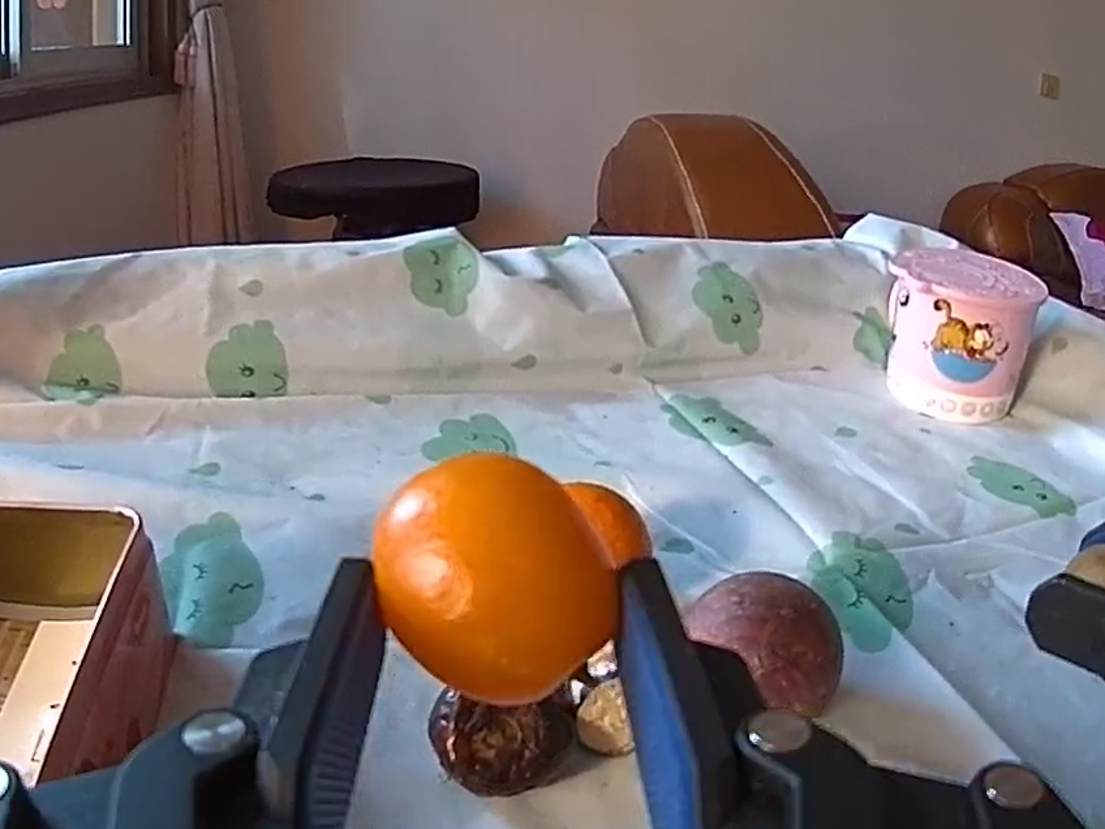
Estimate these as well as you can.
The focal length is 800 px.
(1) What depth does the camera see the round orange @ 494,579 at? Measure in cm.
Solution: 10.4 cm
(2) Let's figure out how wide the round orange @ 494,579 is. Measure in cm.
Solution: 3.2 cm
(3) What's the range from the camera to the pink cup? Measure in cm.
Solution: 38.5 cm
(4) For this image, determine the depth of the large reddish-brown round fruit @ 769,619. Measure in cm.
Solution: 19.5 cm
